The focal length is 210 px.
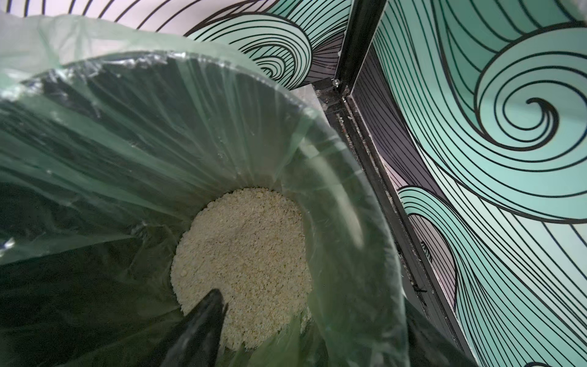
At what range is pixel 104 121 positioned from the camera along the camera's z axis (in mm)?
110

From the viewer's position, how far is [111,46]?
92 mm

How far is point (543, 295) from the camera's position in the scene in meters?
0.202

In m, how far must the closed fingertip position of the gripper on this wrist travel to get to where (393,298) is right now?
0.042

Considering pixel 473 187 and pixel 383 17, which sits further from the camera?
pixel 383 17

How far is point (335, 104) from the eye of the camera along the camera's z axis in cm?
41.2

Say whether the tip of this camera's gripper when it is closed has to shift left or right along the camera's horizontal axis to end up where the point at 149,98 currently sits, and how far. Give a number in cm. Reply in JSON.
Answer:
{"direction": "left", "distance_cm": 7.8}

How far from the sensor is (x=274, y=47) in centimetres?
32.0

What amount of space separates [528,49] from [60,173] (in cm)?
32.4

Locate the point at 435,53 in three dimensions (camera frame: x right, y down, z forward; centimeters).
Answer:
(15.2, -13.3, 22.9)

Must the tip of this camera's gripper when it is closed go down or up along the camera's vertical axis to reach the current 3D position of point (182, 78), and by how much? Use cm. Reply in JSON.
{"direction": "up", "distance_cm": 9.6}

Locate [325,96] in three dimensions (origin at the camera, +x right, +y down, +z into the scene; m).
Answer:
(0.053, -0.157, 0.408)

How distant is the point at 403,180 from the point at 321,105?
197 mm

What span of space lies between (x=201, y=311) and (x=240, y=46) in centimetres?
31.9

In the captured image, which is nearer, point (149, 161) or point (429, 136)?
point (149, 161)

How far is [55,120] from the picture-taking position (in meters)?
0.101

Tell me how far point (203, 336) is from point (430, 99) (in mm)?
308

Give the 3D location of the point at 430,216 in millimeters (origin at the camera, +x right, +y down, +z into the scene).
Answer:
(205, 51, 320)

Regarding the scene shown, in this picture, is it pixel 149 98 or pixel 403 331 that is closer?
pixel 403 331

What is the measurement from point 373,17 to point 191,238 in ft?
1.254

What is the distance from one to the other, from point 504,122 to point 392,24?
19.0cm

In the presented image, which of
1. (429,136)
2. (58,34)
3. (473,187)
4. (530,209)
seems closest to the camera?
(58,34)

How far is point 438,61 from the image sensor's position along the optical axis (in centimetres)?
23.0

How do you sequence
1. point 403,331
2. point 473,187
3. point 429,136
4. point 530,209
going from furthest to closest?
point 429,136 → point 473,187 → point 530,209 → point 403,331

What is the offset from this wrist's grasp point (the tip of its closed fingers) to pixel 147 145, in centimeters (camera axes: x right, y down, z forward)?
(-10.1, -7.3, 4.0)

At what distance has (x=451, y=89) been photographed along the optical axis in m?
0.224

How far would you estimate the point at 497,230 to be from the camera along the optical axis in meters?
0.226
